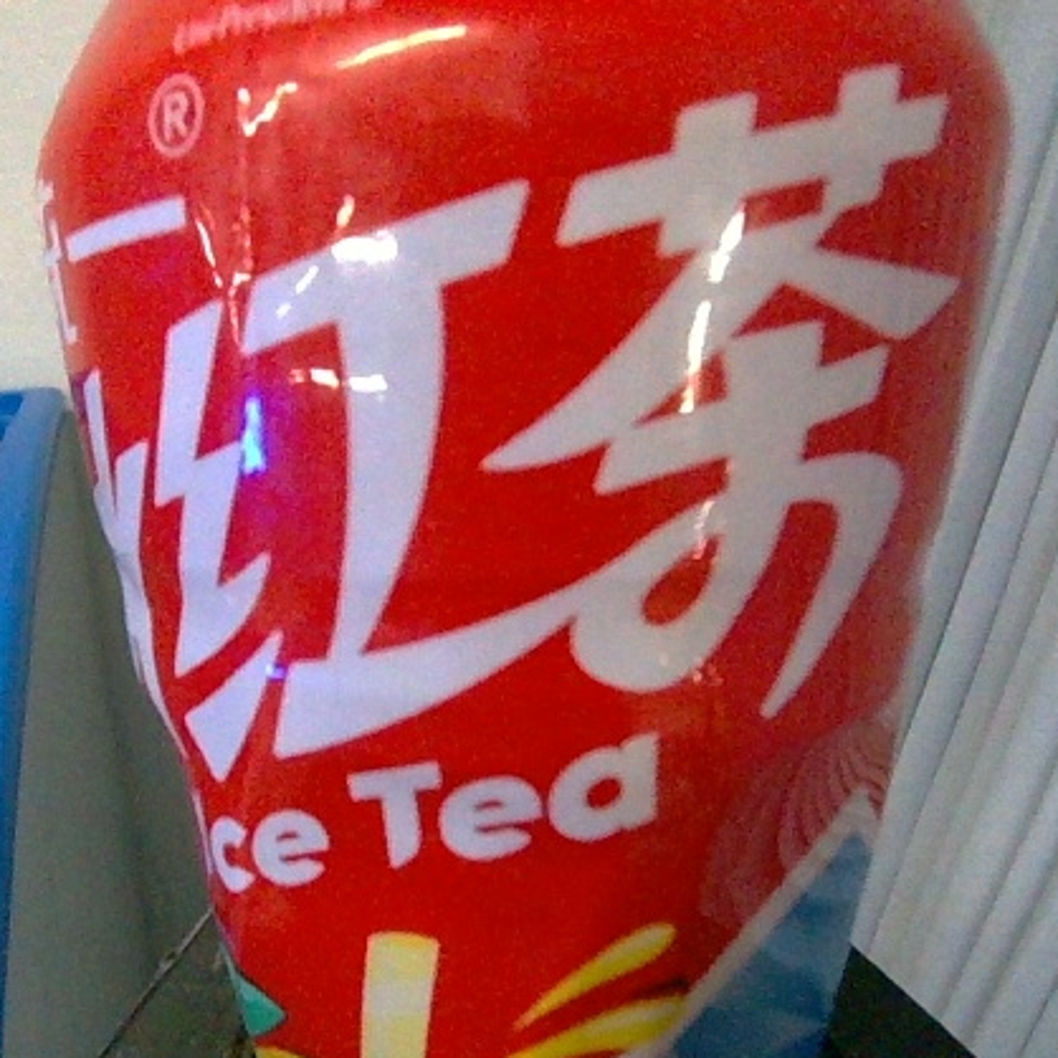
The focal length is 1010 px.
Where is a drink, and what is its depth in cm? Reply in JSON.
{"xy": [535, 502], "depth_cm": 5.5}
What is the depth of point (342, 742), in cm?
6.1
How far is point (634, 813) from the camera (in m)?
0.059
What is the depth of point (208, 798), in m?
0.066
